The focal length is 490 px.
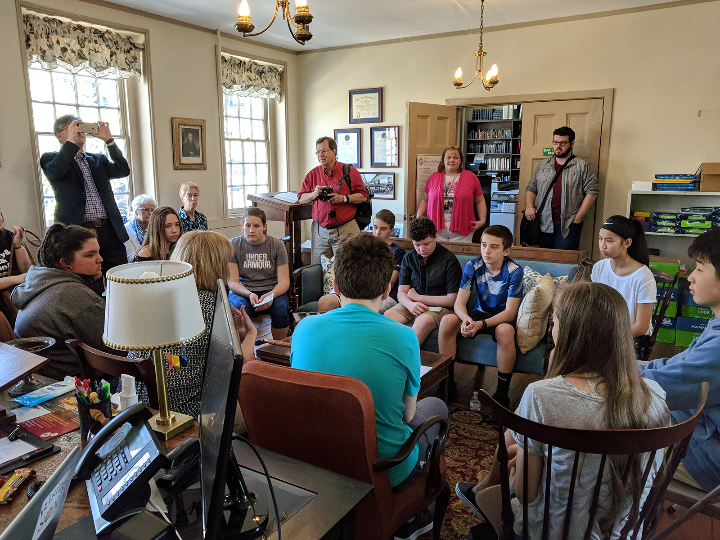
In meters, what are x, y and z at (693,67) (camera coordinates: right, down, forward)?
(3.12, -1.90, 4.62)

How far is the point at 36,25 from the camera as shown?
13.7ft

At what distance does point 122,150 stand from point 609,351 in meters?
5.11

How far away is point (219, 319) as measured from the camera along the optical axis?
3.26 ft

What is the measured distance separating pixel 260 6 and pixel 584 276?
4.12 meters

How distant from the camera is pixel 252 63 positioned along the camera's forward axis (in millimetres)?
6195

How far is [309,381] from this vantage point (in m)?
1.23

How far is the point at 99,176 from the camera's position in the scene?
4.12m

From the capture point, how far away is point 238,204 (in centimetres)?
635

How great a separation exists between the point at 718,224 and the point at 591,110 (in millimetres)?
1625

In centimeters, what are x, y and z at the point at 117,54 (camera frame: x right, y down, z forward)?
(-233, -207, 475)

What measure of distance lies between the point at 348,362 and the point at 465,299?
74.6 inches

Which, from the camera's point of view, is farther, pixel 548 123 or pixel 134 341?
pixel 548 123

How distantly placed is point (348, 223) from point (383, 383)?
127 inches

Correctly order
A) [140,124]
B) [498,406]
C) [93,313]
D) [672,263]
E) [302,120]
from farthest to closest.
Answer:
1. [302,120]
2. [140,124]
3. [672,263]
4. [93,313]
5. [498,406]

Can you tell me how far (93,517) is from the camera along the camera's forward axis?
97cm

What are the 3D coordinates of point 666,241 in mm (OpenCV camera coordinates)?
(3024, -282, 4879)

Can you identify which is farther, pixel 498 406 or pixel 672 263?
pixel 672 263

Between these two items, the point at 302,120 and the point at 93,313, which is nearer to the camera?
the point at 93,313

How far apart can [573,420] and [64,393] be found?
156 centimetres

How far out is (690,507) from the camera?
1.40 m

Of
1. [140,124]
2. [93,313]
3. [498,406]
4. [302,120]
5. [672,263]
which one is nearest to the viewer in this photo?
[498,406]

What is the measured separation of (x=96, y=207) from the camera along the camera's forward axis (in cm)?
409
